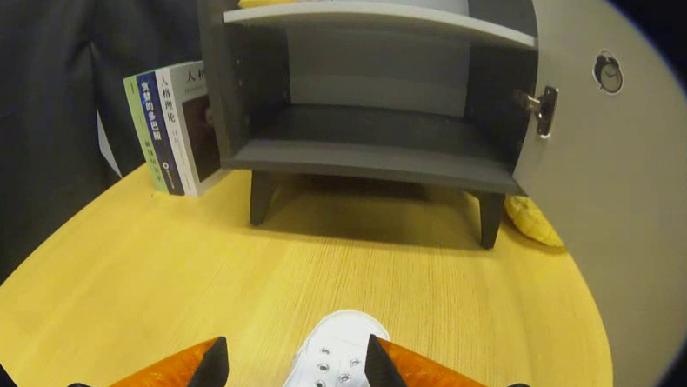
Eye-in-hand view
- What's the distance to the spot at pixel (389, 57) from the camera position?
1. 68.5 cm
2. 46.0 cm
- 2. 46.0 cm
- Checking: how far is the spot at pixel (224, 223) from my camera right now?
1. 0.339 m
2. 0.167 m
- 1. 0.339 m
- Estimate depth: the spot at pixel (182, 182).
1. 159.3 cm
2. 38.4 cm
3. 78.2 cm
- 2. 38.4 cm
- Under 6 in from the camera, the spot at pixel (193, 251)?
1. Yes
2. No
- 2. No
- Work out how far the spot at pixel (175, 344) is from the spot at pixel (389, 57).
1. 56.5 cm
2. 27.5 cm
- 1. 56.5 cm
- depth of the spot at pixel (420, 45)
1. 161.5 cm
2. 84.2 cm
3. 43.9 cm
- 3. 43.9 cm
